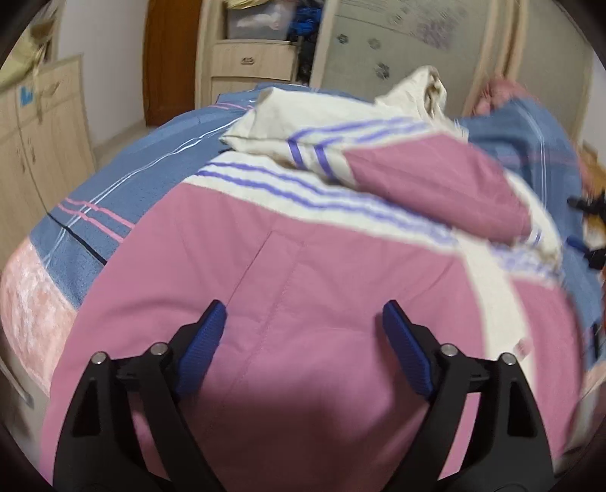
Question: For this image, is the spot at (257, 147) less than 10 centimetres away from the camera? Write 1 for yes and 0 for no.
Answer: 0

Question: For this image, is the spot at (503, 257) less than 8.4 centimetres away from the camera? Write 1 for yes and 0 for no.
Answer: 0

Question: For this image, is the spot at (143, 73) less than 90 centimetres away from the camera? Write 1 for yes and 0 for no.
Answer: 0

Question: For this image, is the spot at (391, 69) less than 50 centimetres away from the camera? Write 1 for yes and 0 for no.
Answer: 0

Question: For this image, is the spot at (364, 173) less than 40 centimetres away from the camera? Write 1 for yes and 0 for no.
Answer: 1

